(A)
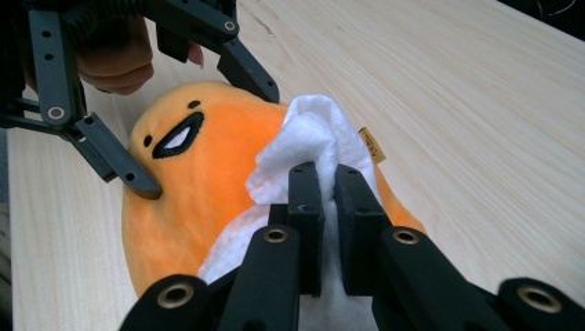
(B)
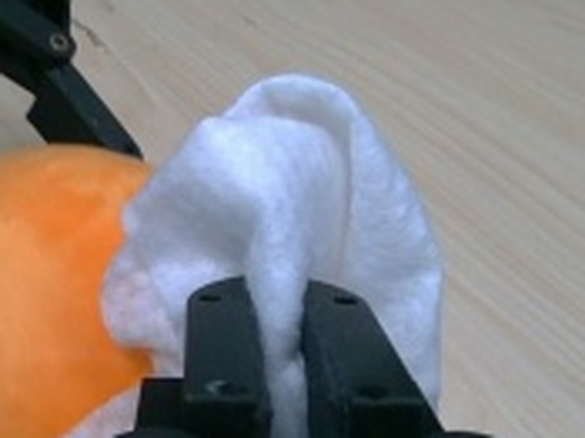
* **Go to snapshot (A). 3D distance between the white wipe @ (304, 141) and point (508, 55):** 14 inches.
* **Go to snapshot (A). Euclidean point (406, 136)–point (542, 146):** 5 inches.
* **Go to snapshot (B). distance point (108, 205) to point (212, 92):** 9 inches.
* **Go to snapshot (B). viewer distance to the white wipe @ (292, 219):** 4 inches.
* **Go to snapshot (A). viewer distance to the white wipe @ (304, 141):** 4 inches.
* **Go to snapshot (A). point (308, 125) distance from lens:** 4 inches.
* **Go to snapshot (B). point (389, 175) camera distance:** 5 inches.
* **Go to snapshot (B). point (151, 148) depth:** 13 inches.
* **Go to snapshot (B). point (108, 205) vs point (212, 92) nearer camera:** Point (108, 205).
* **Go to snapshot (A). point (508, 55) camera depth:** 13 inches.
